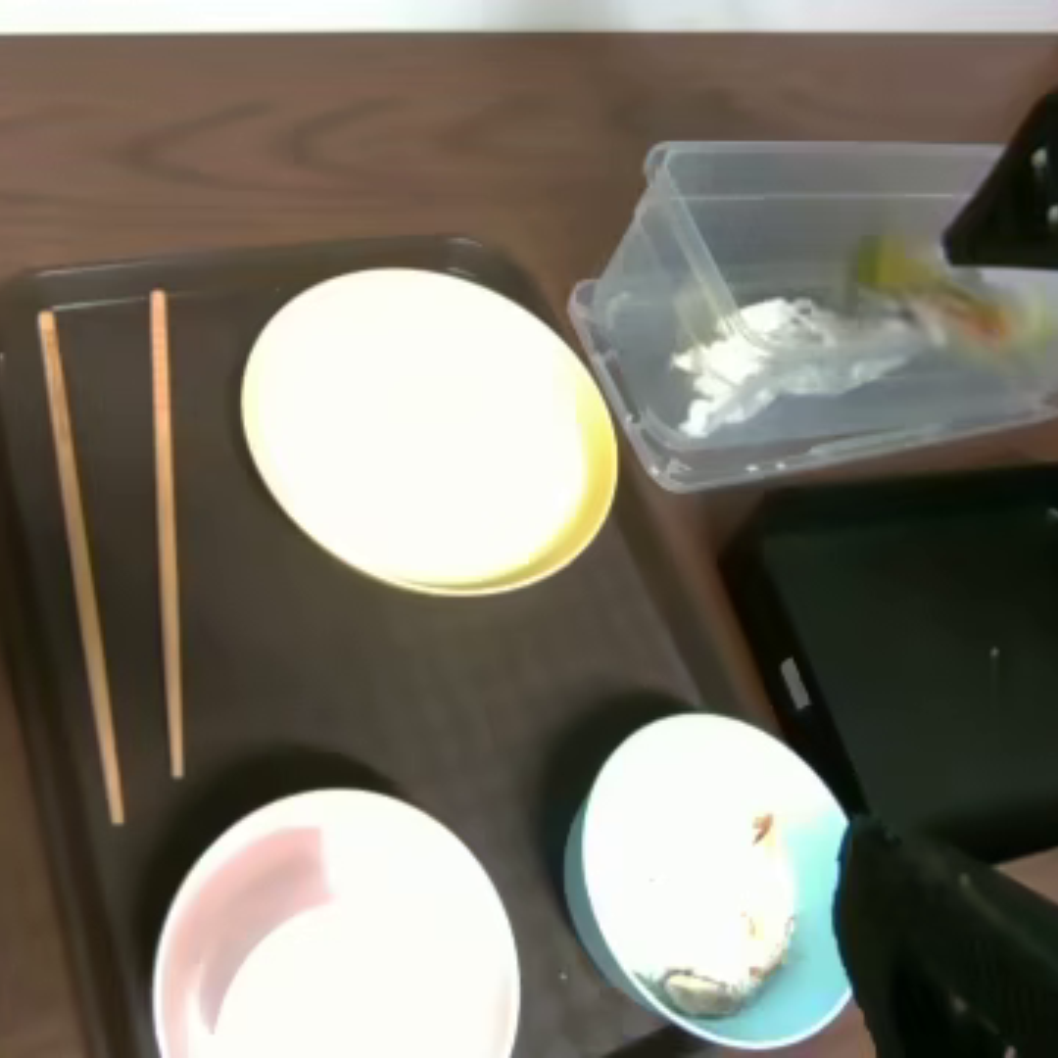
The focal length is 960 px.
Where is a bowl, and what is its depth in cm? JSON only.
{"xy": [339, 953], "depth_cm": 34.4}
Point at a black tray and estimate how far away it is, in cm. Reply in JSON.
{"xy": [456, 703], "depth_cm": 41.1}
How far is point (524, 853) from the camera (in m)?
0.39
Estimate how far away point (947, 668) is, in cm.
48.5
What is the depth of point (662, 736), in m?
0.38
